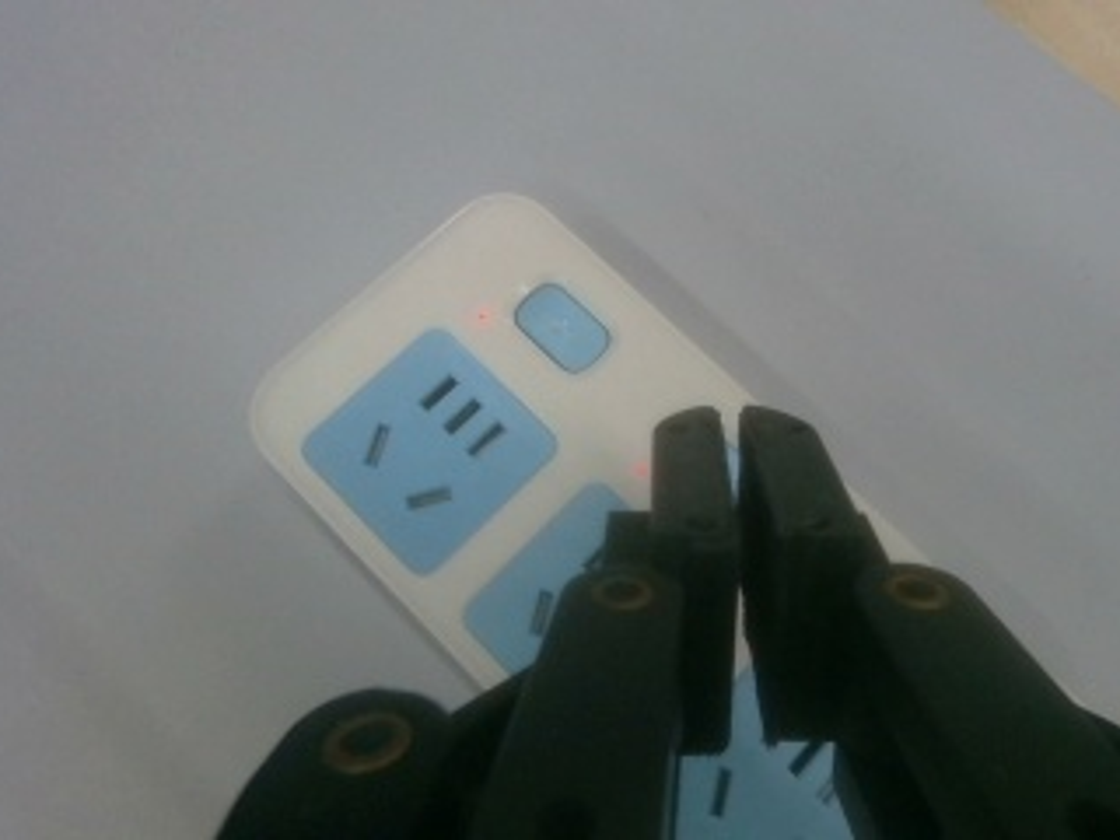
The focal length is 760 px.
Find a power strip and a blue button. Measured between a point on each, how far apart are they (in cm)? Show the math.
Power strip: at (463, 411), depth ≈ 14.0 cm
Blue button: at (565, 330), depth ≈ 14.5 cm
Difference across the image ≈ 2.4 cm
Depth difference = 14.5 − 14.0 = 0.5 cm
Total distance = √(difference across the image² + depth difference²) = √(2.4² + 0.5²) = 2.5 cm
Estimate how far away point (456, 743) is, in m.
0.058
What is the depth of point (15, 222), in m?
0.173
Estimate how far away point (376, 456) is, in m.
0.136
